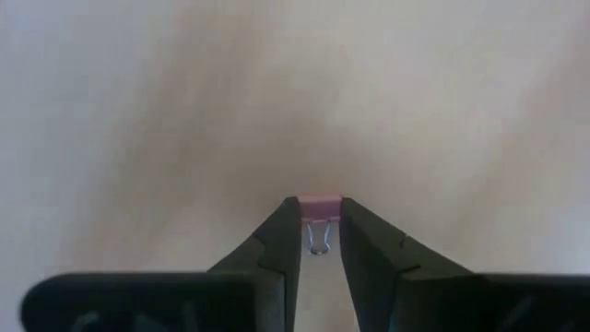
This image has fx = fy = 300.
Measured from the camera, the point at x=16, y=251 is 10.1 cm away.
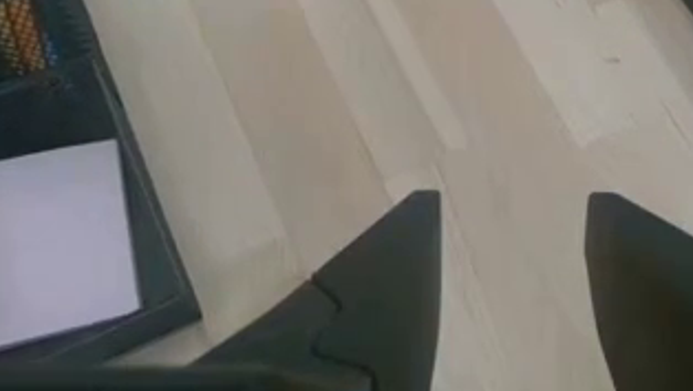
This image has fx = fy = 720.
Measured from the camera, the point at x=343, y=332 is 6.8 cm away.
